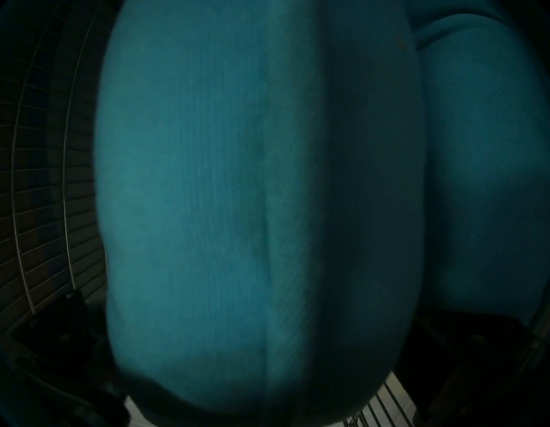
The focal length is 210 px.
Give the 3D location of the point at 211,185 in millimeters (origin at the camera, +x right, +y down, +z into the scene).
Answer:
(-10, -4, 34)

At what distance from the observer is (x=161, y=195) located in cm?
3.5

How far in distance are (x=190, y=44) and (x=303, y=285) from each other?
0.045 m

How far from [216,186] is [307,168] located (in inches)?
0.61

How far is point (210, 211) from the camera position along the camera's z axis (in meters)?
0.035

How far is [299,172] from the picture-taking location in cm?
3.5

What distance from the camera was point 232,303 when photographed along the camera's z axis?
0.122ft

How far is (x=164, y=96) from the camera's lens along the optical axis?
1.25 inches

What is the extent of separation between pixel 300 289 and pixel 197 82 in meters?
0.039

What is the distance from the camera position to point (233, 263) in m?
0.037

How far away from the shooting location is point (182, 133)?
1.29 inches

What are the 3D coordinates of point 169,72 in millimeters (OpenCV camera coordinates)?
(-17, -23, 31)

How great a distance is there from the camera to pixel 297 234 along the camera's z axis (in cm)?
3.6

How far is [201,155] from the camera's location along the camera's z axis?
33mm

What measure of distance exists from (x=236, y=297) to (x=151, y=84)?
40 mm

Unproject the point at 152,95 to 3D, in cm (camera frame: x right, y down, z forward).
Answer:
(-2.1, -2.0, 3.2)
